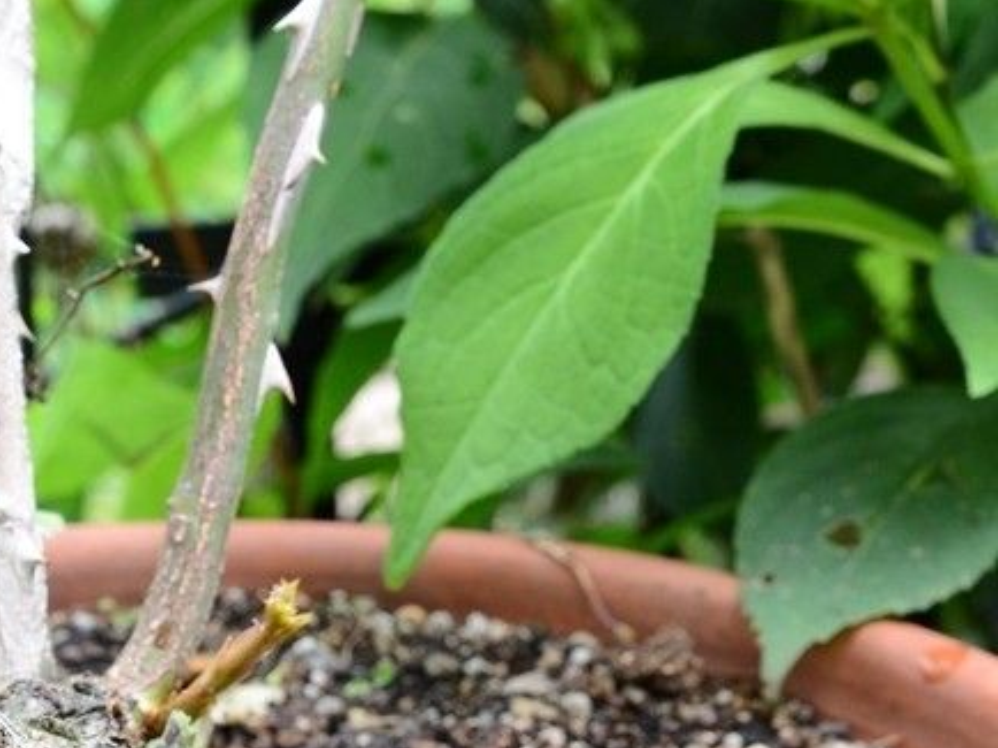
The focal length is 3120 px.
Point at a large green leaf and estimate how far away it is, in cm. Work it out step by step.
Location: (559, 291)
Endpoints: (389, 567), (785, 51)
Size in the image = √((785 - 389)² + (567 - 51)²) = 650 px
Actual size ≈ 11.5 cm
Distance from the camera = focal length · actual size / size in the image = 3120 · 11.5 / 650 = 55.2 cm
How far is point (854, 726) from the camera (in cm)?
56.2
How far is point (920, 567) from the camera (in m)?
0.560
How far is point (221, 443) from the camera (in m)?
0.479
